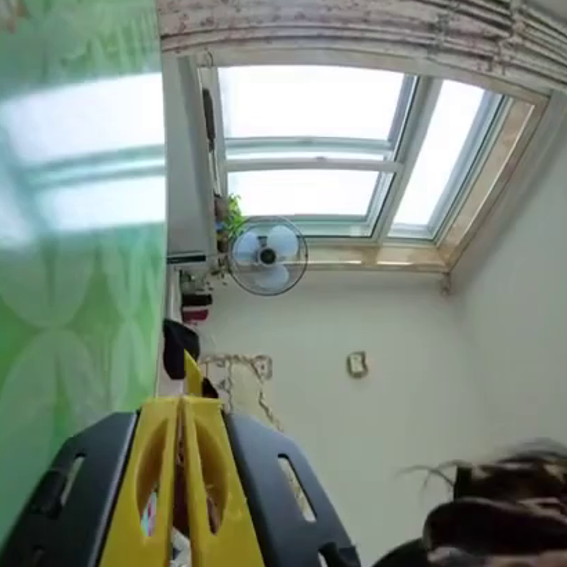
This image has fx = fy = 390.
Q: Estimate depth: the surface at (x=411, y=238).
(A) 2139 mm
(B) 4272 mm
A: B
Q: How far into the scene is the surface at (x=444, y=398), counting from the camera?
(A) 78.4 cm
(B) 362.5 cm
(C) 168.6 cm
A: B
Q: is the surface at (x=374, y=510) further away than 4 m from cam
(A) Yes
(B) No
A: B
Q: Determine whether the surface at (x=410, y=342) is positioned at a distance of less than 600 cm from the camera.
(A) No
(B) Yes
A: B
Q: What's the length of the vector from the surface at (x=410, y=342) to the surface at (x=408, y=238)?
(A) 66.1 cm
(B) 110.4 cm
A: B
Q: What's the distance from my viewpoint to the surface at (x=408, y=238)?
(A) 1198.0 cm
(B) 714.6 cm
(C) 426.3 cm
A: C
